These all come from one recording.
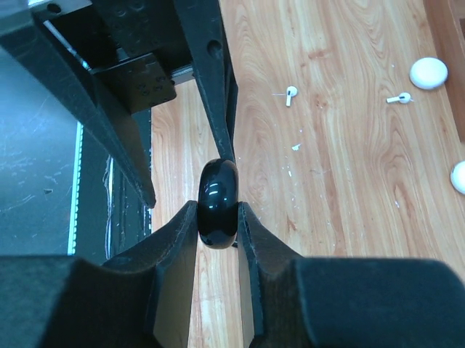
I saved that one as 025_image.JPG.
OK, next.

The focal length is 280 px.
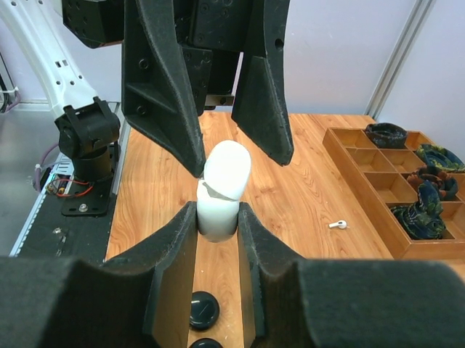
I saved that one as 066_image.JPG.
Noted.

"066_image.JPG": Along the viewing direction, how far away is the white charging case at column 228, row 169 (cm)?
around 13.0cm
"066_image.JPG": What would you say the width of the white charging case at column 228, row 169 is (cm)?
around 2.1cm
